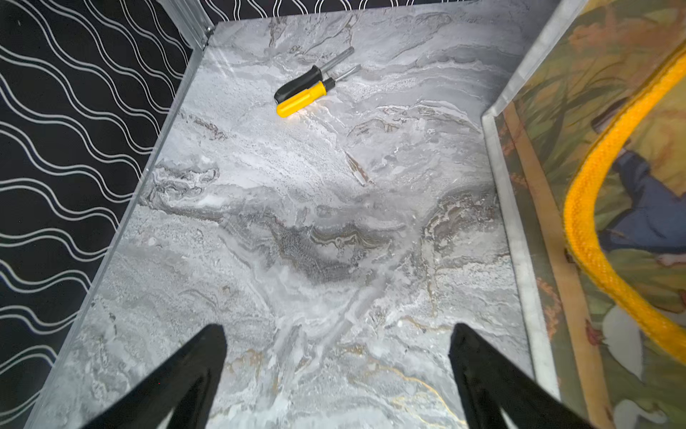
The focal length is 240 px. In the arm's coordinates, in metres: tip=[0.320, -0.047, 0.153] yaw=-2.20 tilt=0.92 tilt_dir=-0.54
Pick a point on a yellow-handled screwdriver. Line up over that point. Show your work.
Yellow-handled screwdriver: pixel (301, 100)
Spot straight below the gripper: (358, 332)
Offset right in the picture ≈ -0.068 m
Offset up in the picture ≈ 0.271 m
Picture right, in the arm's axes = (cos(yaw), sin(yaw)) = (cos(-2.20), sin(-2.20)) = (-0.589, -0.808)
Picture up, in the arm's axes = (-sin(yaw), cos(yaw)) = (0.808, -0.589)
Move = offset right * picture right + offset up * picture up = -0.068 * (-0.589, -0.808) + 0.271 * (0.808, -0.589) = (0.259, -0.105) m
Goal = tip + move = (0.320, -0.047) + (0.259, -0.105) = (0.579, -0.152) m
Distance to move = sqrt(0.259^2 + (-0.105)^2) = 0.279 m
Lined up before moving (within 0.02 m)? 0.279 >= 0.02, so no
